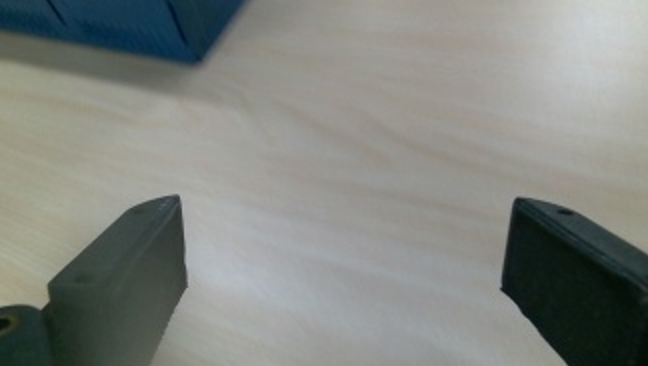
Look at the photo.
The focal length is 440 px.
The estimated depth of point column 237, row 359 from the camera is 148 millimetres.
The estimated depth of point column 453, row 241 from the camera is 167 millimetres.
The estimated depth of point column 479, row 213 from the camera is 172 millimetres.
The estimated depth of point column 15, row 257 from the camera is 177 millimetres.
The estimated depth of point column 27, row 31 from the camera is 256 millimetres.
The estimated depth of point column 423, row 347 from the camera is 146 millimetres.
